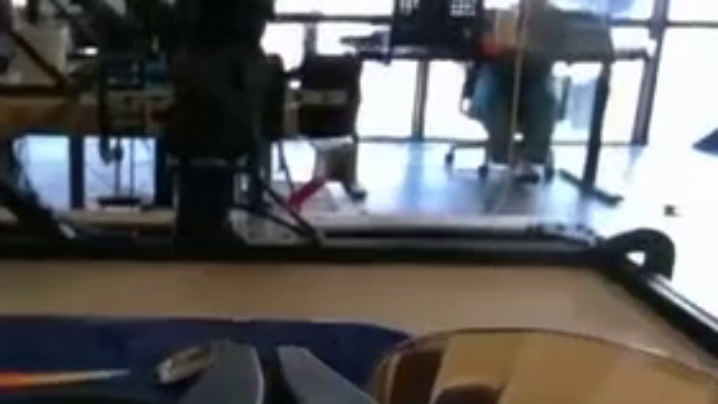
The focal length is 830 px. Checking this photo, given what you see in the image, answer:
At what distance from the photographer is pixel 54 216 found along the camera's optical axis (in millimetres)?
764

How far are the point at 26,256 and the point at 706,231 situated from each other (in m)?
4.25

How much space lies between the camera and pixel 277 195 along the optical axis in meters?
0.78

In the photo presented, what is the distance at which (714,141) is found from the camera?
526.9 centimetres

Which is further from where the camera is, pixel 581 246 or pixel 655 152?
pixel 655 152

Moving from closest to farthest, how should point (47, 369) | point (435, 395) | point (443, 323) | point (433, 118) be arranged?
point (435, 395) < point (47, 369) < point (443, 323) < point (433, 118)

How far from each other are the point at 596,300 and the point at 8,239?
0.54 meters

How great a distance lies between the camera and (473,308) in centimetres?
71.6

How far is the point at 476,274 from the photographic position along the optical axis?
0.80 m

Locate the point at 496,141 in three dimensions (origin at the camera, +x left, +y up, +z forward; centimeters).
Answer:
(-70.0, 31.0, 462.5)

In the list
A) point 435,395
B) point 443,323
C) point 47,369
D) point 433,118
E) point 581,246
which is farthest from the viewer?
point 433,118

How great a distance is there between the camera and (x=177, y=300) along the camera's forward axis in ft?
2.21

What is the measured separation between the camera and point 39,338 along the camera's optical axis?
546mm

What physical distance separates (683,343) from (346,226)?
0.34 metres

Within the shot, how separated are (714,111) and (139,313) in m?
5.09

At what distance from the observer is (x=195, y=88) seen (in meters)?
0.57

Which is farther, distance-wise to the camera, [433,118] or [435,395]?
[433,118]

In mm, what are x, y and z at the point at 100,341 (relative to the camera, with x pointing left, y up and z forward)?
(178, -96, 551)

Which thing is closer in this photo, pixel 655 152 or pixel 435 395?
pixel 435 395

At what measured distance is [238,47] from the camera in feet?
1.93

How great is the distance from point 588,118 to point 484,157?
0.56 meters

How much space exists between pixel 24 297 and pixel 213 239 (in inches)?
7.52

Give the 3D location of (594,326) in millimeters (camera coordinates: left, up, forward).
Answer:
(-179, -98, 685)
